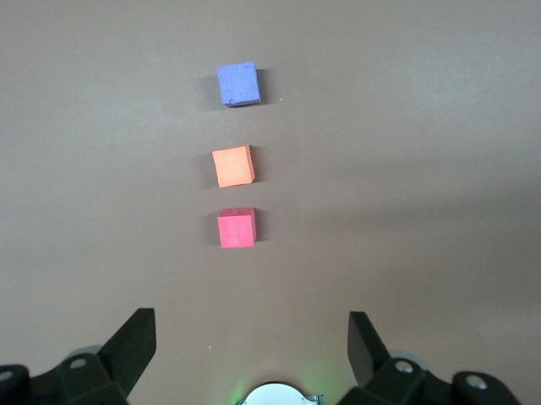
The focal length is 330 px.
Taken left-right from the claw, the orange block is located 58 mm left.
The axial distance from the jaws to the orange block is 406 mm.
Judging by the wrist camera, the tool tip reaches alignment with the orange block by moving up.
